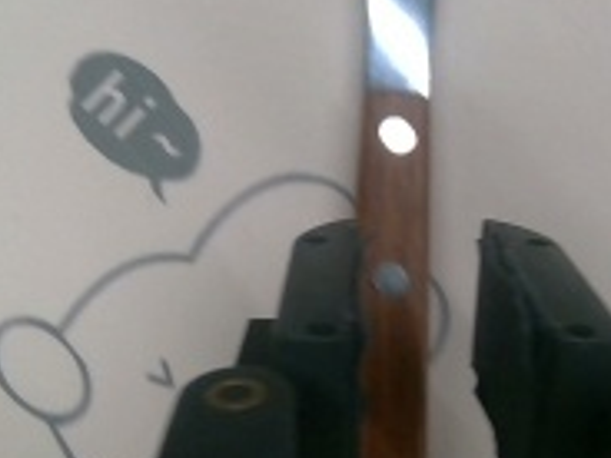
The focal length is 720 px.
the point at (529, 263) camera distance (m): 0.090
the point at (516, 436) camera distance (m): 0.080
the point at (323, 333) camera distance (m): 0.078
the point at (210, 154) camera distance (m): 0.143
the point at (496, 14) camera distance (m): 0.149
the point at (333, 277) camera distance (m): 0.089
